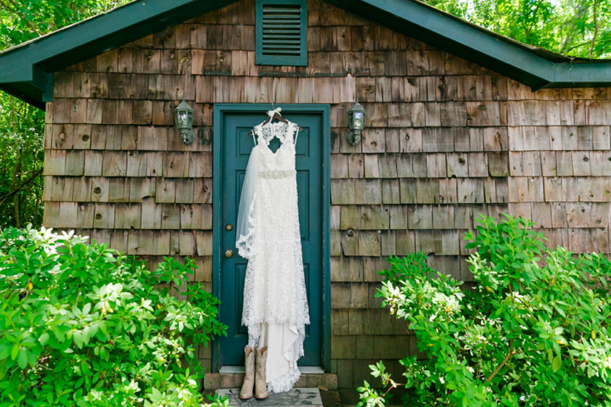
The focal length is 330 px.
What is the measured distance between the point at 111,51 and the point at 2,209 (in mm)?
5780

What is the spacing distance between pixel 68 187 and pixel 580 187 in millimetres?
4203

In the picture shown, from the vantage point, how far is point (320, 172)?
2.84m

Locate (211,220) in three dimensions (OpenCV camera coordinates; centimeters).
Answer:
(-77, 14, 272)

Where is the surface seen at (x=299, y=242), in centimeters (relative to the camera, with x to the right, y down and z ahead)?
(-5, 32, 271)

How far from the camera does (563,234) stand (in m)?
2.80

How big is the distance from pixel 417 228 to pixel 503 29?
6.43 meters

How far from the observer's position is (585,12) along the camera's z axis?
5.98 m

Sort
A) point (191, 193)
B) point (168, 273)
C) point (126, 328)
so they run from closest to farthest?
point (126, 328), point (168, 273), point (191, 193)

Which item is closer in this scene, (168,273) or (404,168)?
(168,273)

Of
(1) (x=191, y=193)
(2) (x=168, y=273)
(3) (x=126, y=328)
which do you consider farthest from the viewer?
(1) (x=191, y=193)

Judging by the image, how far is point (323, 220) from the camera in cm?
277

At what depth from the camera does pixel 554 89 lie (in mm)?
2858

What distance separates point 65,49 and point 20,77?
385 mm

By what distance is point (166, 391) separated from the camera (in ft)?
5.92

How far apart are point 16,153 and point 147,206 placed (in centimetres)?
553

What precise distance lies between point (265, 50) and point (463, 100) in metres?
1.70

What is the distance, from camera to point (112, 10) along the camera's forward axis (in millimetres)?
2454

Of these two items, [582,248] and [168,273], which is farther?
[582,248]

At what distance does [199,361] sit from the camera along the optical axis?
2.66 m

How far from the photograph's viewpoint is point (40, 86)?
260 cm

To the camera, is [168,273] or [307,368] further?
[307,368]

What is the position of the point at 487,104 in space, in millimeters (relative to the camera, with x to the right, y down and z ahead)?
(1519, -827, 2847)
